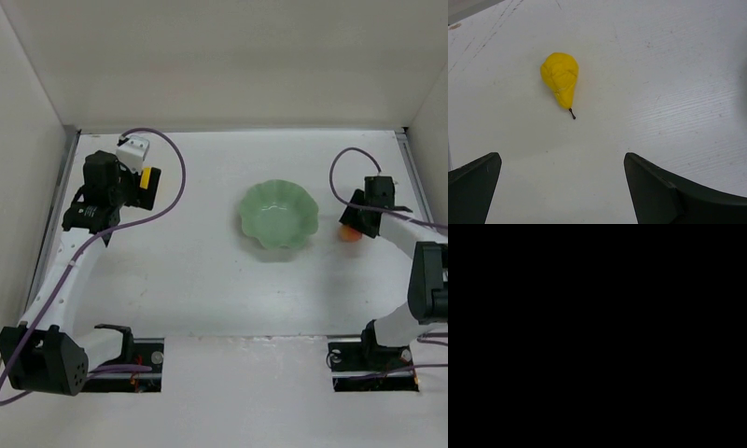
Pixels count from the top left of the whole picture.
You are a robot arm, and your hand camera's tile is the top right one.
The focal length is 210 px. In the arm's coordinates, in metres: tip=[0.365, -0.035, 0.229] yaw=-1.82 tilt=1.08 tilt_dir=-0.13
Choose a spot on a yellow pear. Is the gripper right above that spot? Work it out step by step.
Yellow pear: pixel (560, 76)
Going straight down, the gripper lands at: (593, 167)
Gap right in the image ≈ -0.043 m
Gap up in the image ≈ 0.142 m
Image right, in the arm's axes = (cos(yaw), sin(yaw)) = (cos(-1.82), sin(-1.82)) = (-0.247, -0.969)
Image up, in the arm's axes = (-sin(yaw), cos(yaw)) = (0.969, -0.247)
Move = gap right · image right + gap up · image up = -0.043 · (-0.247, -0.969) + 0.142 · (0.969, -0.247) = (0.148, 0.007) m
New position = tip + move = (0.365, -0.035) + (0.148, 0.007) = (0.513, -0.028) m
Length of the move = √(0.148² + 0.007²) = 0.148 m
Lined up (within 0.02 m)? 0.148 ≥ 0.02, so no
